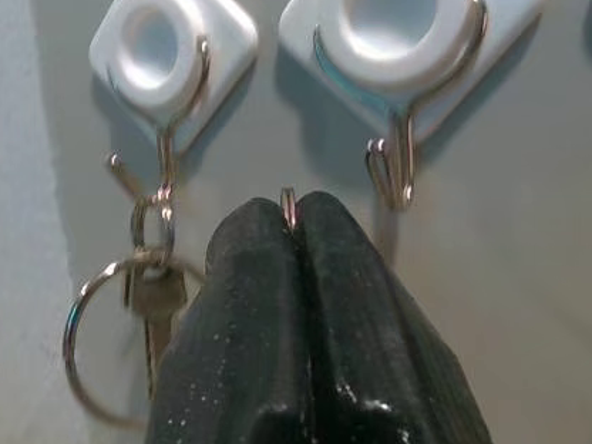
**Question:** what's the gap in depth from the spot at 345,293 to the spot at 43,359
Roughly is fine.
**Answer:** by 13cm

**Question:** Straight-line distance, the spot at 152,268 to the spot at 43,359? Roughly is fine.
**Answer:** Estimated: 8cm.

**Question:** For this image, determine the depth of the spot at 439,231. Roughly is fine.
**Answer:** Maybe 13cm.

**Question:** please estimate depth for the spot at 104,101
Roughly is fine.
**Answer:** I'd say 16cm.

